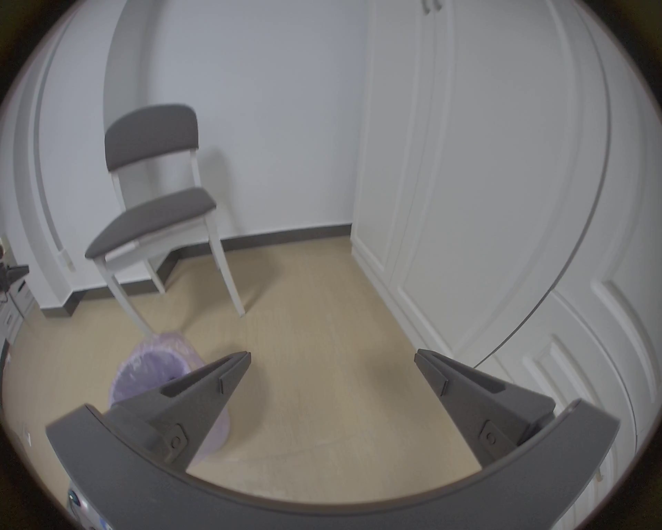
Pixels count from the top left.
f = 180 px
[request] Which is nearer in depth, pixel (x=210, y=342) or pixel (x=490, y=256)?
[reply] Pixel (x=490, y=256).
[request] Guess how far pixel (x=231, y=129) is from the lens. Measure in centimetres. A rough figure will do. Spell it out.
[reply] Sixty-four centimetres.
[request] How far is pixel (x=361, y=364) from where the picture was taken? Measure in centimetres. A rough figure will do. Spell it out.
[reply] Fifty-two centimetres.
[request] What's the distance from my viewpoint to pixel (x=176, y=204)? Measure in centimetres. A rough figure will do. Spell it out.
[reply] Forty centimetres.
